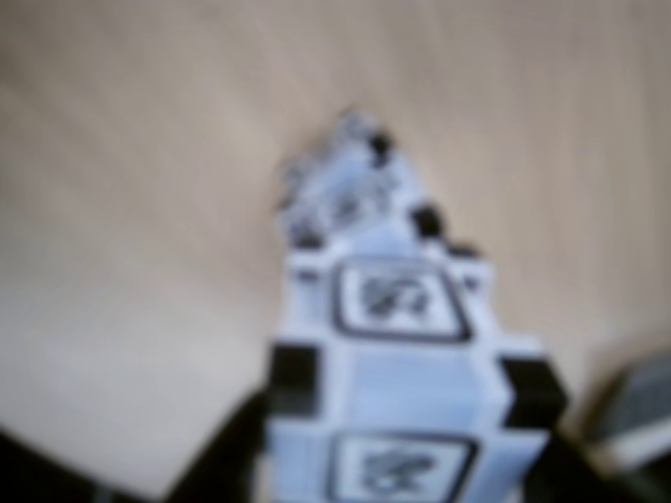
Find the distance between the surface at (546, 334) and the camera. (Unit: centimetres) A rough figure will do. Reply in plain English.
Relative to the camera, the surface at (546, 334) sits at a depth of 20 centimeters.

